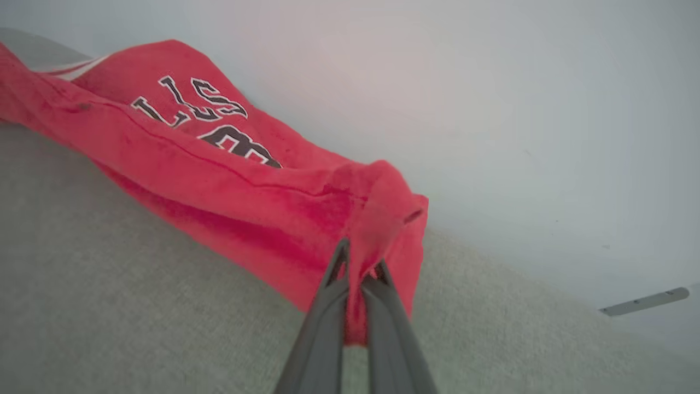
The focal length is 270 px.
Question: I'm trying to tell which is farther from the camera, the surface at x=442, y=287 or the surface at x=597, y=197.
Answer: the surface at x=597, y=197

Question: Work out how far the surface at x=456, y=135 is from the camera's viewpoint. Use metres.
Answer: 0.310 meters

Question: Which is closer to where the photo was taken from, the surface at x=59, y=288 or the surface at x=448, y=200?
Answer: the surface at x=59, y=288

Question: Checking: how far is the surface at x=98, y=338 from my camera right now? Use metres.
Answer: 0.153 meters

